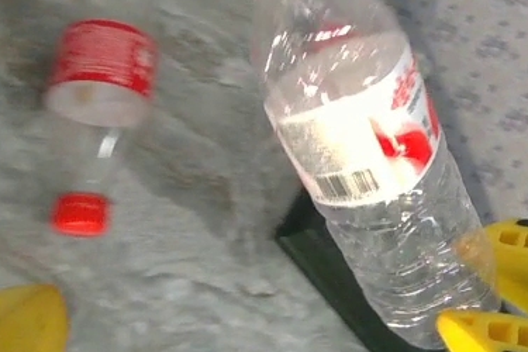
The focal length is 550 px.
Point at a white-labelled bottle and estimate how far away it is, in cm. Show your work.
Position in the image: (348, 104)
Edges: (287, 153), (429, 96)
Apparent size = sqrt((429 - 287)**2 + (153 - 96)**2) = 153 px
Real size ~ 6.4 cm
Depth = focal length * real size / apparent size = 550 * 6.4 / 153 = 23.0 cm
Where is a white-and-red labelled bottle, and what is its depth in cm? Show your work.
Position in the image: (97, 97)
Edges: (55, 66), (152, 92)
Apparent size = sqrt((152 - 55)**2 + (92 - 66)**2) = 100 px
Real size ~ 5.9 cm
Depth = focal length * real size / apparent size = 550 * 5.9 / 100 = 32.5 cm
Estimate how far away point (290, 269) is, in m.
0.478
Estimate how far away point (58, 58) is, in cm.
34.7
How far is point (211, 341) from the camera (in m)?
0.393
